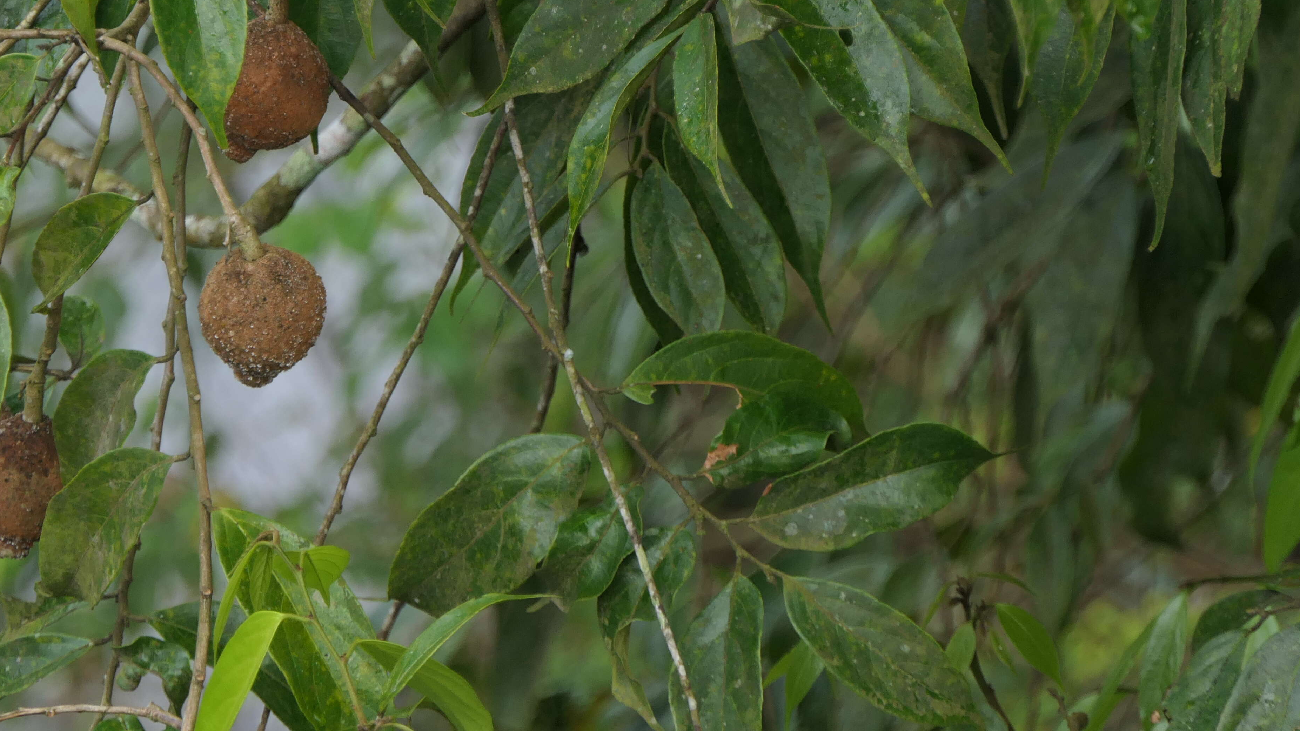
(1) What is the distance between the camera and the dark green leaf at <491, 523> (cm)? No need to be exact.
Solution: Roughly 68cm.
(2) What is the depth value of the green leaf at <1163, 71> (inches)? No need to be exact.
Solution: Looks like 26in.
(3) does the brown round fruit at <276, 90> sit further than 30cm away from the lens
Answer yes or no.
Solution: Yes.
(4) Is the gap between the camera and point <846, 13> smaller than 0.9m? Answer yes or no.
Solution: Yes.
